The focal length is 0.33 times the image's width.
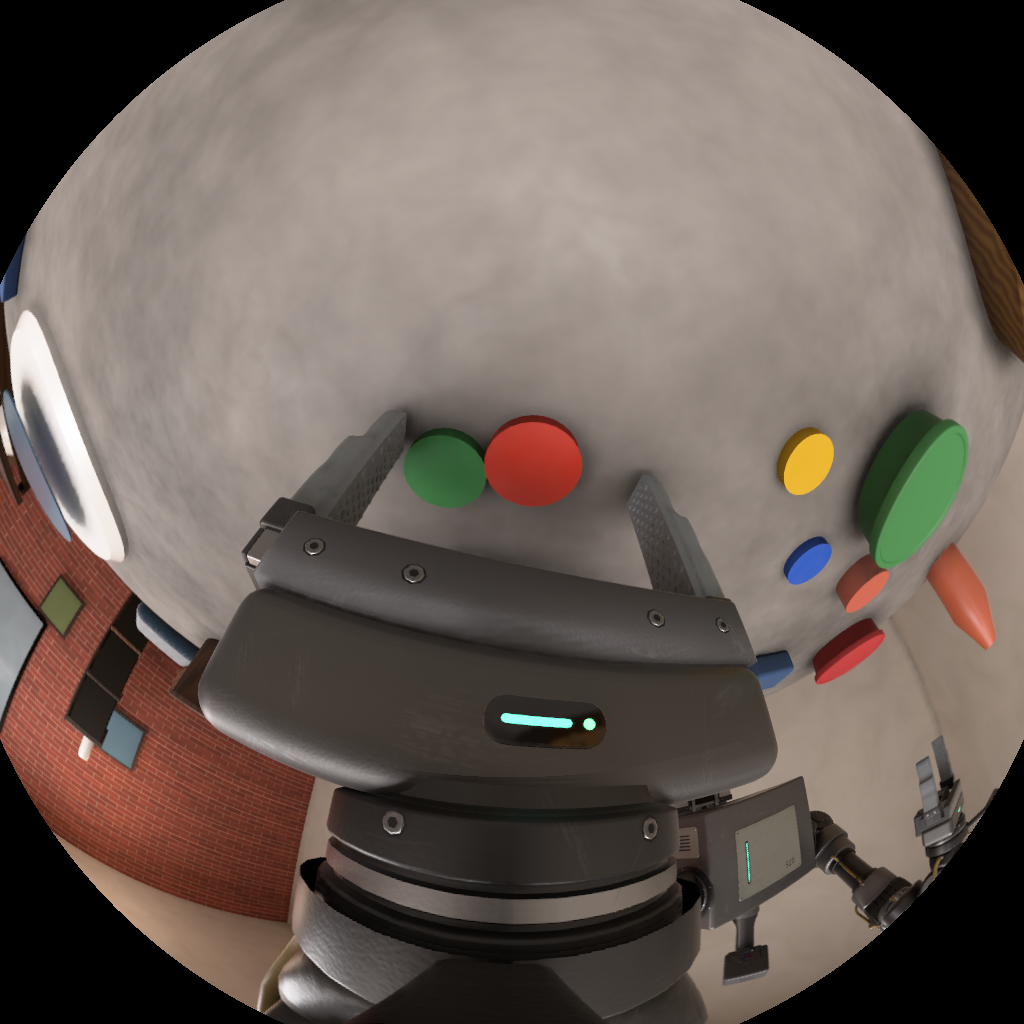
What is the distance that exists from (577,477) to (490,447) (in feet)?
0.14

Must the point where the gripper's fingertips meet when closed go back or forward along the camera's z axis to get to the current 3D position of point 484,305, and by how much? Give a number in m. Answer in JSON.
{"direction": "back", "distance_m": 0.037}

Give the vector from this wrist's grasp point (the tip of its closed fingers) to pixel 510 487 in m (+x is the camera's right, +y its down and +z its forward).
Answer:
(-0.006, 0.012, 0.007)

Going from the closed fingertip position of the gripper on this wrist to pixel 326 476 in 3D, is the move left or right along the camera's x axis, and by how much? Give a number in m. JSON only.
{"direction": "left", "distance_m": 0.062}

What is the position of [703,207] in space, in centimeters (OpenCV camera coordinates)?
(7.5, -11.9, 7.8)

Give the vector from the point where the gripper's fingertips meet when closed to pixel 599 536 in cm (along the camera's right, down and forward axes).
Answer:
(4.3, 3.7, 3.3)

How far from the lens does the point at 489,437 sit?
0.15 meters

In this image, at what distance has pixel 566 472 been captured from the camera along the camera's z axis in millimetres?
151

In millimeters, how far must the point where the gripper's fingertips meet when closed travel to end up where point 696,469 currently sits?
88

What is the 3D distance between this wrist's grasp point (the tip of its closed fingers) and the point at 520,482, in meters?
0.01

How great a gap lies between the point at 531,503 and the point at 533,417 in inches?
1.67

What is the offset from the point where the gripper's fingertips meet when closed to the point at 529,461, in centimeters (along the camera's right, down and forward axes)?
(0.2, 0.1, -0.3)

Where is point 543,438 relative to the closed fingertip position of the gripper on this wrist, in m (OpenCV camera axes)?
(0.008, -0.008, -0.010)

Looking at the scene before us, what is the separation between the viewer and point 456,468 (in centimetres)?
15.2

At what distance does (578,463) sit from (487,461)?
0.133ft

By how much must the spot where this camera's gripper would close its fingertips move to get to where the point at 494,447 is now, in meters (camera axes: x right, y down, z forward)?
(-0.013, -0.004, -0.006)

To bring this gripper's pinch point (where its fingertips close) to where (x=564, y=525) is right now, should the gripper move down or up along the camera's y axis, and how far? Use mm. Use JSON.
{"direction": "down", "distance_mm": 31}

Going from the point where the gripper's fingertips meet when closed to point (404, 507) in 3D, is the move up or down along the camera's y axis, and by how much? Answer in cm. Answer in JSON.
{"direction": "down", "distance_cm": 2.1}

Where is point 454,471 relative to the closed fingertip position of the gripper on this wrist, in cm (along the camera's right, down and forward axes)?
(-3.2, 0.5, 0.3)

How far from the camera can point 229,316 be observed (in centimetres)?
10.8
